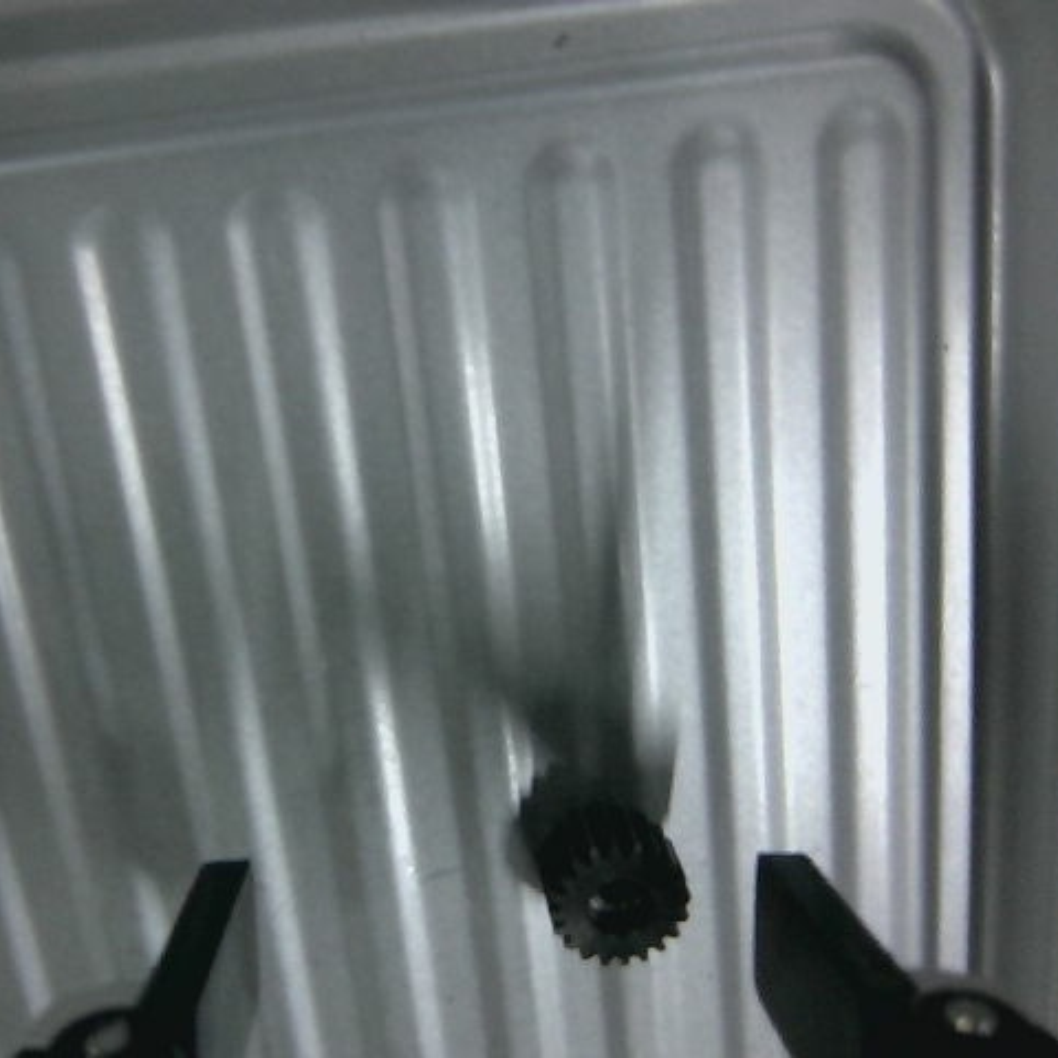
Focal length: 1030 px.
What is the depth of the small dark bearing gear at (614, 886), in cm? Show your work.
Physical size ~ 2.2 cm
Edge pixels: (592, 806), (634, 954)
Apparent size = sqrt((634 - 592)**2 + (954 - 806)**2) = 154 px
Distance from the camera = focal length * physical size / apparent size = 1030 * 2.2 / 154 = 14.7 cm
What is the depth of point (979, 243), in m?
0.145
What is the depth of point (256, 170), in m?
0.134
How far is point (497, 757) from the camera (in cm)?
15.8
